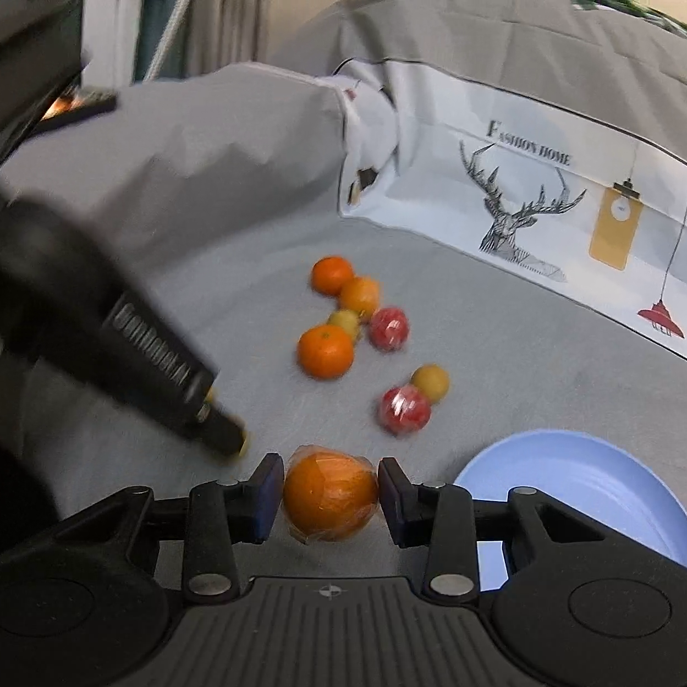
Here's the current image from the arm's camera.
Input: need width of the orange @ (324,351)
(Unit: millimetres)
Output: 38 millimetres.
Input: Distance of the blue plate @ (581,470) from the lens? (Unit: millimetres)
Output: 231 millimetres.
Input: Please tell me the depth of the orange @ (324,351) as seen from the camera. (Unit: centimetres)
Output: 27.1 centimetres.
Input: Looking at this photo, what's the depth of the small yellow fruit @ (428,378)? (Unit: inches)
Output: 10.7 inches.
